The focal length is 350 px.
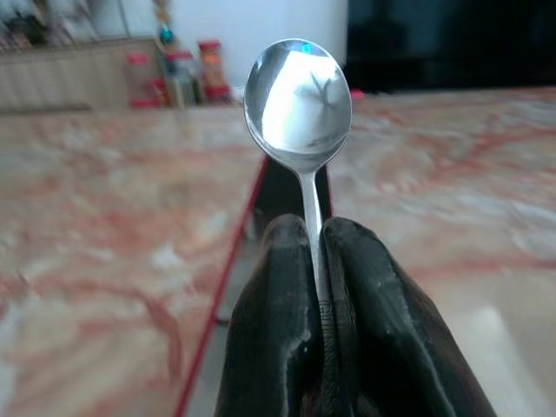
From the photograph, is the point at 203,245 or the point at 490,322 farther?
the point at 203,245

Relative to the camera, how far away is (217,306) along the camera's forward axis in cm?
28.2

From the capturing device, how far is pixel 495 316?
0.814ft

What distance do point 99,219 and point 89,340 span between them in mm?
195

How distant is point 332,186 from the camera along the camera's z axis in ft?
1.486

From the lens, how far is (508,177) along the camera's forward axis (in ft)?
1.429

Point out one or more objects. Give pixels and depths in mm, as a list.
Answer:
- spoon (300,99): 124 mm

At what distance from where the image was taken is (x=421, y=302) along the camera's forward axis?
0.211 ft

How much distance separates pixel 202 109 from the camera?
0.922 meters

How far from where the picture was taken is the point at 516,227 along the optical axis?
34.1 cm

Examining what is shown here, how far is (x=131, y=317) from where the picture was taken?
27.2cm

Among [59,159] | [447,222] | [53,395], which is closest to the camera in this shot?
[53,395]

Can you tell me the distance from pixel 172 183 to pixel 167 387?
0.320 m

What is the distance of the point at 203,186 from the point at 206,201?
0.161 feet

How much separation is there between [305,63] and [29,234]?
1.326 feet

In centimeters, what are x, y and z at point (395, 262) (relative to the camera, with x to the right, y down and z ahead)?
(2.5, 1.2, 7.2)

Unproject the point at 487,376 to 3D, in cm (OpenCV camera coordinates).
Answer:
(12.9, 10.4, 21.0)

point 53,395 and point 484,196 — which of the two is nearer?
point 53,395
